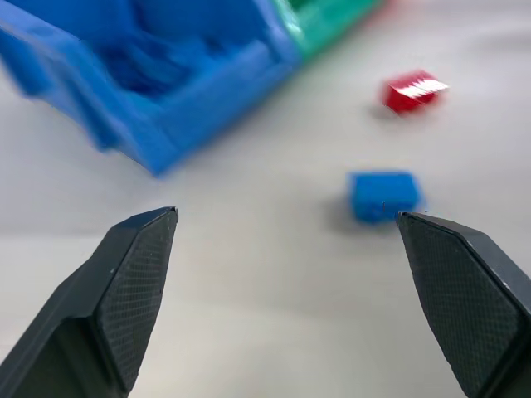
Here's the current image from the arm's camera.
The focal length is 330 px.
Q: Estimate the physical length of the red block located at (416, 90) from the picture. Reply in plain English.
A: 39 mm.
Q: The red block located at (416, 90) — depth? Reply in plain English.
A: Approximately 205 mm.
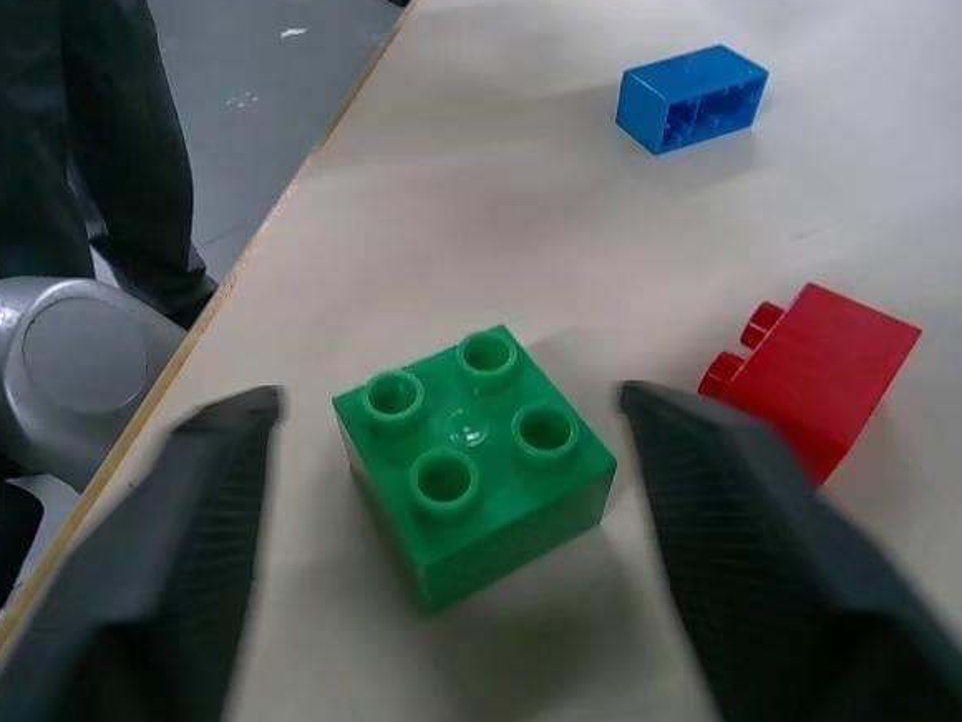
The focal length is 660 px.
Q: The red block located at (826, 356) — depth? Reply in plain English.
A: Approximately 105 mm.
